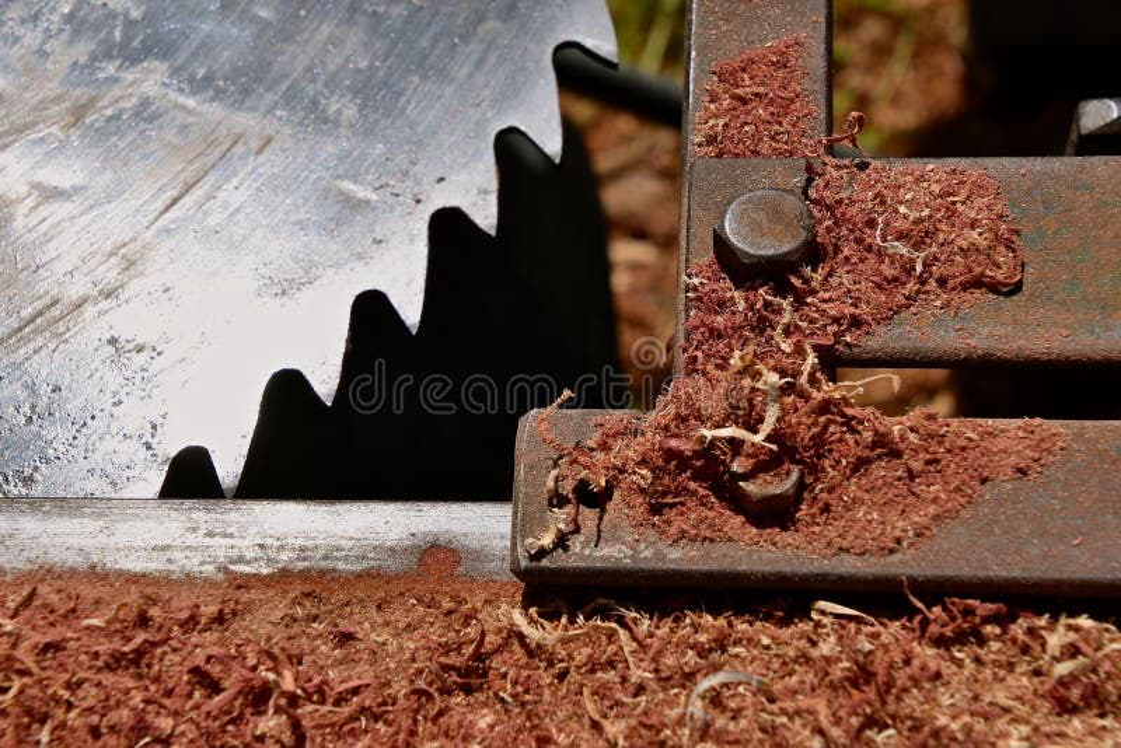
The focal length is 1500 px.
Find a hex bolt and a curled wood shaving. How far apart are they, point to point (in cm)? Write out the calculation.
Hex bolt: pixel (764, 234), depth ≈ 28.2 cm
Curled wood shaving: pixel (713, 682), depth ≈ 26.3 cm
Difference in the image plane ≈ 8.1 cm
Depth difference = 28.2 − 26.3 = 1.9 cm
Straight-line distance = √(difference in the image plane² + depth difference²) = √(8.1² + 1.9²) = 8.3 cm
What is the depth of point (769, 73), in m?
0.31
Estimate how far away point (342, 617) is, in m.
0.28
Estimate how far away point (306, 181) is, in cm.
35.0
